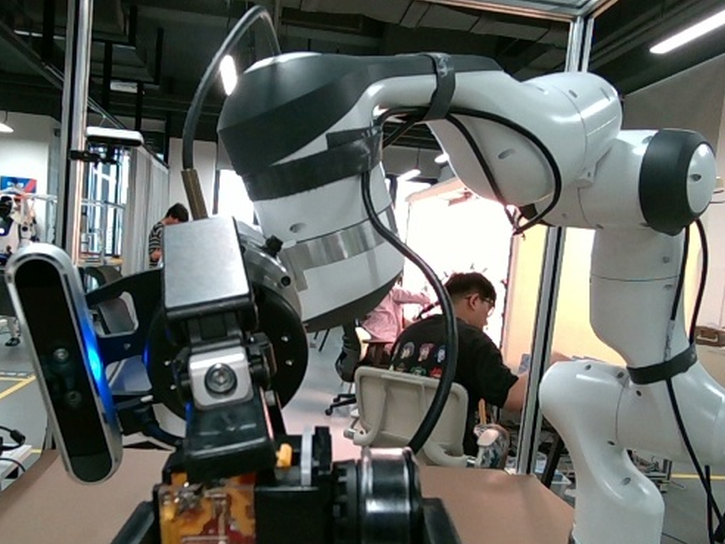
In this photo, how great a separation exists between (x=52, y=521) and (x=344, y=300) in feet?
3.069

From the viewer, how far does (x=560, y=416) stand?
2.845ft

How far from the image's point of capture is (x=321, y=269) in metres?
0.384

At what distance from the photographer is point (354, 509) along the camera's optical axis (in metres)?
0.140

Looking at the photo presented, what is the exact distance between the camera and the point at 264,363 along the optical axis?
0.540 ft

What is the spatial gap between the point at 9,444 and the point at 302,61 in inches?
53.74

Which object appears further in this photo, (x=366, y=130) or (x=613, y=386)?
(x=613, y=386)

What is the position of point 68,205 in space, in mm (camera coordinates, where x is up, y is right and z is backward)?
(151, -668, -1266)

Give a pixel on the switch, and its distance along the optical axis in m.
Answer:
(208, 540), 0.134 m

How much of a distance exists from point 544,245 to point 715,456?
37.19 inches

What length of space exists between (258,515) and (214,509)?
0.011m

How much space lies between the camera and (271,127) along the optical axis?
373mm

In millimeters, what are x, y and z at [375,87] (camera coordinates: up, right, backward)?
(129, 8, -409)

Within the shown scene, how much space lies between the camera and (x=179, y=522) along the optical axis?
0.437 feet

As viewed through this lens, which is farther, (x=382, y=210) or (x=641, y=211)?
(x=641, y=211)

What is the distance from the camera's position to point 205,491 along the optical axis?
135 mm

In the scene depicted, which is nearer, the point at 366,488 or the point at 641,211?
the point at 366,488

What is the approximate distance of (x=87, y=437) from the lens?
180 mm
